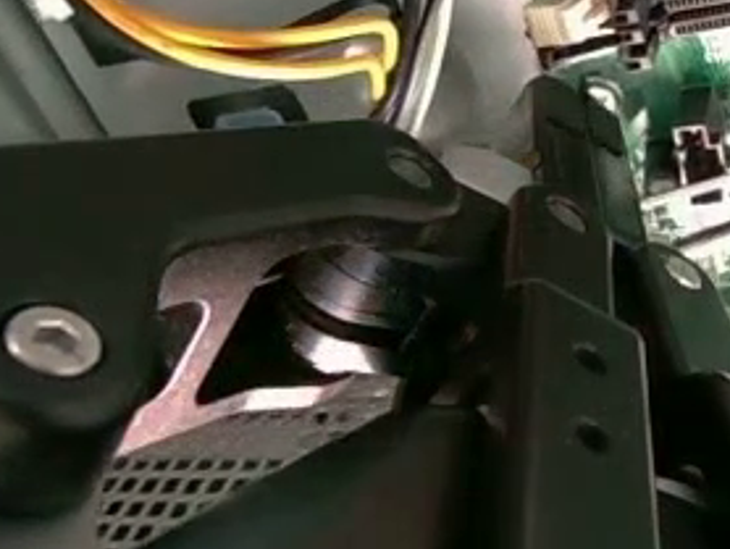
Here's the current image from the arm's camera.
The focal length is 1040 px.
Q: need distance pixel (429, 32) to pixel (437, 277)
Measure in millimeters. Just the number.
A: 58
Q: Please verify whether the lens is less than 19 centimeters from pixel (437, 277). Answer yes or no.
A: Yes.
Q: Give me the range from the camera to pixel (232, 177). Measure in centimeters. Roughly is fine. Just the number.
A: 10
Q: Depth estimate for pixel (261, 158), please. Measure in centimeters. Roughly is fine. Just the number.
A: 11
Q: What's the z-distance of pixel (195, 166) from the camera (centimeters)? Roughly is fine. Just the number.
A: 10
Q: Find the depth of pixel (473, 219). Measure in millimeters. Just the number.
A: 121
